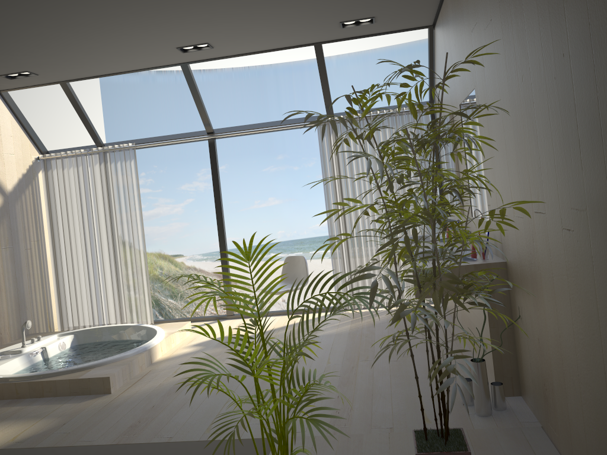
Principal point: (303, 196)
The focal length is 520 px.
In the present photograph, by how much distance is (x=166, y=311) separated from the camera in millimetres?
15323

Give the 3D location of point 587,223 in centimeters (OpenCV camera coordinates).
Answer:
(94, 9, 174)

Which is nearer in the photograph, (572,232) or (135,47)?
(572,232)

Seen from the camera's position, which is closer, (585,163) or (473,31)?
(585,163)

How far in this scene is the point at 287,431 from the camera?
74.0 inches

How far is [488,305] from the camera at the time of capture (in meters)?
1.80

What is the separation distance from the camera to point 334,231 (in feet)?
18.4

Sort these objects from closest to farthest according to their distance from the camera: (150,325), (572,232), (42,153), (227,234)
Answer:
1. (572,232)
2. (150,325)
3. (42,153)
4. (227,234)

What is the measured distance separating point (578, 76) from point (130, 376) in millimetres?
3749

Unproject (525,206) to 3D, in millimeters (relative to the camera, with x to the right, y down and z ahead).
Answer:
(1048, 49, 2478)

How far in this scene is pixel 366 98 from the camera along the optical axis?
2.01 m

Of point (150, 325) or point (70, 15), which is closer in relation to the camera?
point (70, 15)

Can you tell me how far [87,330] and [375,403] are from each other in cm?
355

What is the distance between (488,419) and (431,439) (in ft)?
2.89

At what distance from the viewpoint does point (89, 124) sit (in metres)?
5.90

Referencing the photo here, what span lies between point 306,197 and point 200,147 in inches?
140

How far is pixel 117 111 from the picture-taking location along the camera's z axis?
1496 cm

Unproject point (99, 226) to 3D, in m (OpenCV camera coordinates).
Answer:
(-2.33, 0.34, 6.01)

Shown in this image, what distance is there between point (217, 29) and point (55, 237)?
334cm

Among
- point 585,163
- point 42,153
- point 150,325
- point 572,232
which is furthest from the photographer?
point 42,153

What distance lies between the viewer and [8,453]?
3031 mm

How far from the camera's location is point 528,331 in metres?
2.68

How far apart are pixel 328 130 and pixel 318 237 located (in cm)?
1068
